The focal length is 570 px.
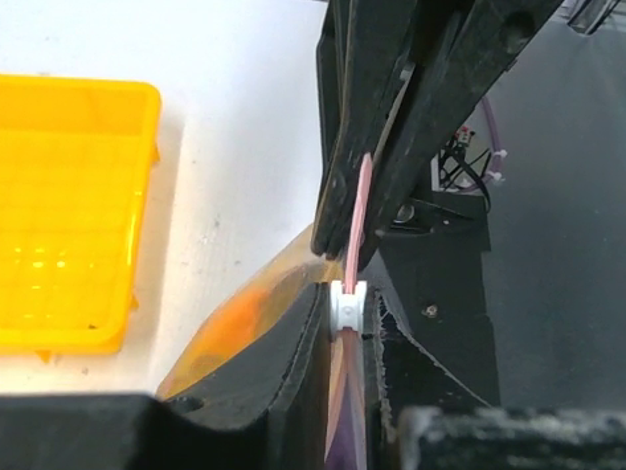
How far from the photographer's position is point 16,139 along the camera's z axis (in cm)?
55.9

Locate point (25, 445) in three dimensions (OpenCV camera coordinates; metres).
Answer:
(-0.016, 0.012, 0.033)

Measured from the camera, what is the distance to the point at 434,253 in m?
0.525

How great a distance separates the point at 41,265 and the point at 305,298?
16.76 inches

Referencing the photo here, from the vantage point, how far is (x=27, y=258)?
0.498 metres

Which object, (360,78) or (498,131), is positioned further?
(498,131)

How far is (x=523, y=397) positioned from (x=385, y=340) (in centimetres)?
41.1

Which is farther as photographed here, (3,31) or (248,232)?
(3,31)

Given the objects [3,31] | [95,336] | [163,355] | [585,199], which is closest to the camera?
[95,336]

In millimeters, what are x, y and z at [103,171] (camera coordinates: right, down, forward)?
(-192, -59, 549)

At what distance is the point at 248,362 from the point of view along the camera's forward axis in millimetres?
95

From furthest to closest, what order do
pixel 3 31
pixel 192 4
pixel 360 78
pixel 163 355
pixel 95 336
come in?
1. pixel 192 4
2. pixel 3 31
3. pixel 163 355
4. pixel 95 336
5. pixel 360 78

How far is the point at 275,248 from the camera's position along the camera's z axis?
20.57 inches

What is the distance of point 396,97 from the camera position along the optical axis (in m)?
0.145

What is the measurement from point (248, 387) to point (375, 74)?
0.087 m

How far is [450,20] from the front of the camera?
14.0 centimetres

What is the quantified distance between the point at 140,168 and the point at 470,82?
1.283ft

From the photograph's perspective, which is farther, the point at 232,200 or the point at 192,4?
the point at 192,4

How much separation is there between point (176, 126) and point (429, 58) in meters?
0.476

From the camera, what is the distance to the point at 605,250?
21.39 inches

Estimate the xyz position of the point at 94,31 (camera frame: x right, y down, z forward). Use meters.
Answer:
(-0.237, -0.223, 0.647)

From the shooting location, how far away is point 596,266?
0.534 m

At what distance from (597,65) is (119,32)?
22.52 inches
